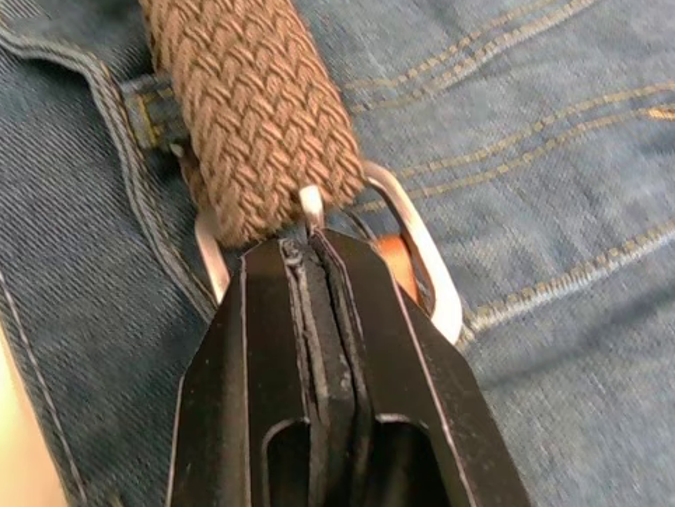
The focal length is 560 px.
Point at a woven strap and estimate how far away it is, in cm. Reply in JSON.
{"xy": [266, 121], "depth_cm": 9.7}
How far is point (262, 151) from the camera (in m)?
0.096
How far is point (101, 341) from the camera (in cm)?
11.0
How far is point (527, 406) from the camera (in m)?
0.122
